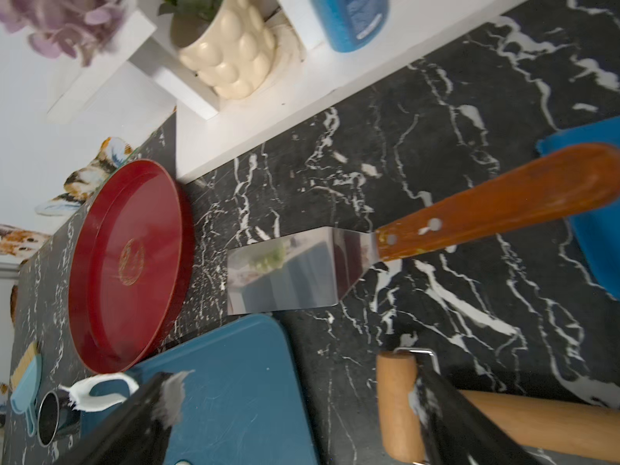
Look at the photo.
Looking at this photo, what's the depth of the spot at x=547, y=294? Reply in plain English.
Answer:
Roughly 0.178 m from the viewpoint.
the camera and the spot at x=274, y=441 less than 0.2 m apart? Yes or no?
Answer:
no
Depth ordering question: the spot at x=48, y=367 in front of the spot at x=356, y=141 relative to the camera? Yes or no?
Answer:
no
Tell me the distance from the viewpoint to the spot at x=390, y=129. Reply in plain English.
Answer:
About 0.253 m from the camera.
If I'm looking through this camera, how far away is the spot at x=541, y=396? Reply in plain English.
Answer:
The camera is 0.169 m from the spot at x=541, y=396.
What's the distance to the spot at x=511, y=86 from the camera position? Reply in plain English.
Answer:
Approximately 0.213 m.
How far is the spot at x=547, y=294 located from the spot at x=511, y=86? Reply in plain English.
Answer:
Somewhere around 0.148 m.
